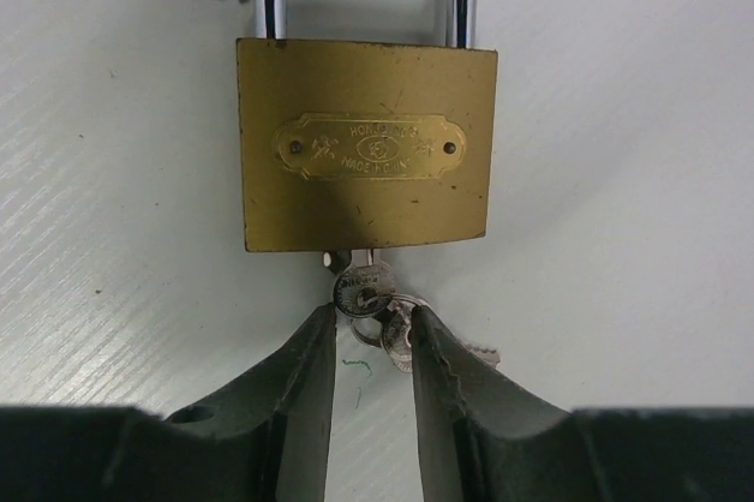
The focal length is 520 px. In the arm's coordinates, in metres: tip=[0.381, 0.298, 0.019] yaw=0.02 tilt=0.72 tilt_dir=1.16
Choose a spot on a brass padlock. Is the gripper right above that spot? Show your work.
Brass padlock: pixel (366, 147)
Where the gripper would land: (370, 312)
Offset right in the image ≈ -0.004 m
Offset up in the image ≈ 0.048 m
Image right, in the arm's axes = (cos(yaw), sin(yaw)) = (cos(0.02), sin(0.02)) = (1.000, 0.020)
Image up, in the arm's axes = (-sin(yaw), cos(yaw)) = (-0.020, 1.000)
Move = offset right × image right + offset up × image up = -0.004 × (1.000, 0.020) + 0.048 × (-0.020, 1.000) = (-0.005, 0.048) m
New position = tip + move = (0.381, 0.298) + (-0.005, 0.048) = (0.376, 0.346) m
Distance to move = √((-0.005)² + 0.048²) = 0.048 m
Lined up (within 0.02 m)? 0.048 ≥ 0.02, so no
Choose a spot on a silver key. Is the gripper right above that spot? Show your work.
Silver key: pixel (355, 291)
Where the gripper would land: (370, 312)
Offset right in the image ≈ -0.004 m
Offset up in the image ≈ 0.007 m
Image right, in the arm's axes = (cos(yaw), sin(yaw)) = (cos(0.02), sin(0.02)) = (1.000, 0.020)
Image up, in the arm's axes = (-sin(yaw), cos(yaw)) = (-0.020, 1.000)
Move = offset right × image right + offset up × image up = -0.004 × (1.000, 0.020) + 0.007 × (-0.020, 1.000) = (-0.004, 0.007) m
New position = tip + move = (0.381, 0.298) + (-0.004, 0.007) = (0.377, 0.305) m
Distance to move = √((-0.004)² + 0.007²) = 0.008 m
Lined up (within 0.02 m)? 0.008 < 0.02, so yes
